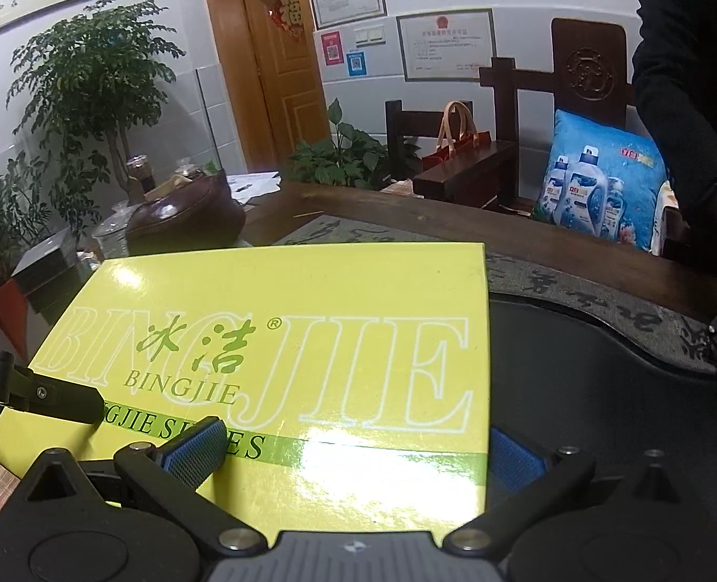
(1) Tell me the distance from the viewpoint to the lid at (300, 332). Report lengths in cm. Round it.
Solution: From the lens, the lid at (300, 332) is about 17 centimetres away.
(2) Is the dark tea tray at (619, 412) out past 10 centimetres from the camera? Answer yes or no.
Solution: Yes.
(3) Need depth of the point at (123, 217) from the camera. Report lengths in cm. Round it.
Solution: The point at (123, 217) is at a depth of 72 centimetres.
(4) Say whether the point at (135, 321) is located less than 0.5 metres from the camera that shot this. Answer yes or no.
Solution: Yes.
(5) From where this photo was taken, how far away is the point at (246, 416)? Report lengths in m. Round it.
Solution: The point at (246, 416) sits 0.14 metres from the camera.
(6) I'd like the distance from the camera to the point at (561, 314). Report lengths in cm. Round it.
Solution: The distance from the camera to the point at (561, 314) is 44 centimetres.
